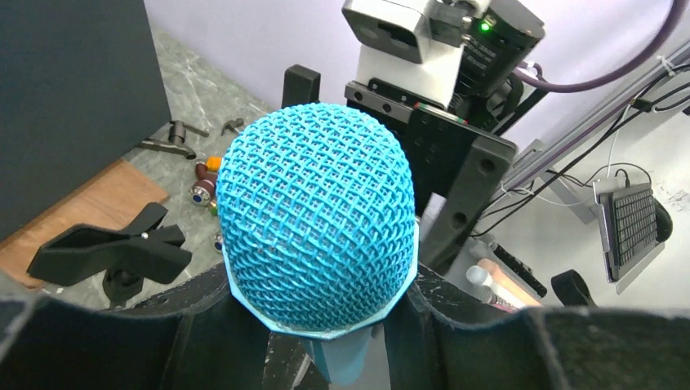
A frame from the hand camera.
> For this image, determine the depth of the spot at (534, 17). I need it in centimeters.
23.1 centimeters.
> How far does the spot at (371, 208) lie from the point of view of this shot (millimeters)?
77 millimeters.
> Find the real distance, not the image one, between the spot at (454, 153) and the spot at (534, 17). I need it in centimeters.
11.7 centimeters.
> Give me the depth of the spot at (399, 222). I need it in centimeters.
8.2 centimeters.
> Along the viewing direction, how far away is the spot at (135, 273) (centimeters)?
22.1 centimeters.
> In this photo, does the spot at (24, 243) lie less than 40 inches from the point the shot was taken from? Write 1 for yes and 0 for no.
1
